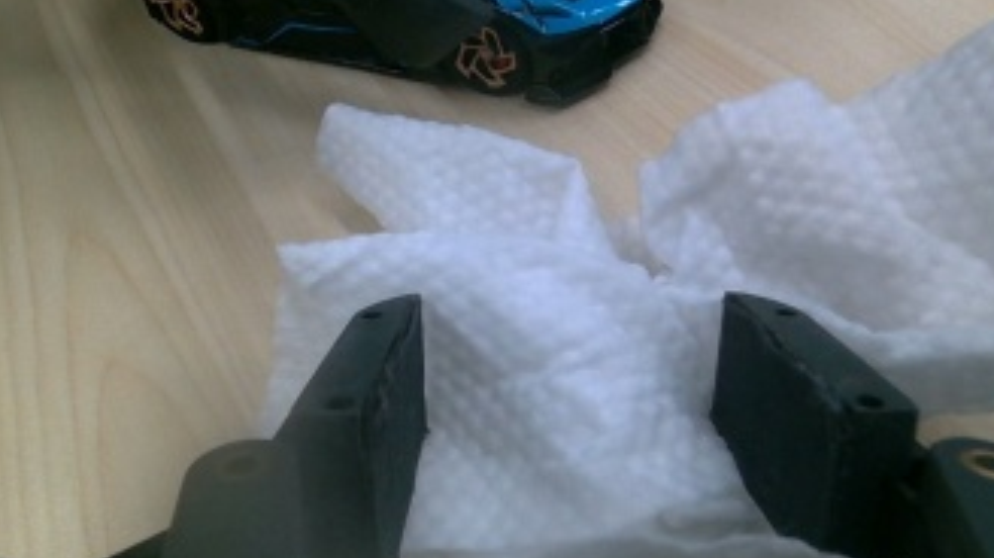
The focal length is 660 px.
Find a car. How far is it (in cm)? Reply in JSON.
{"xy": [495, 16], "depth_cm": 14.3}
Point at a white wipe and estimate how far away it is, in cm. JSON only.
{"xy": [931, 207], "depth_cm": 9.5}
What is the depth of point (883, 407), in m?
0.064
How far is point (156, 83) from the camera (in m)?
0.178
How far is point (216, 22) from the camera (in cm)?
17.5
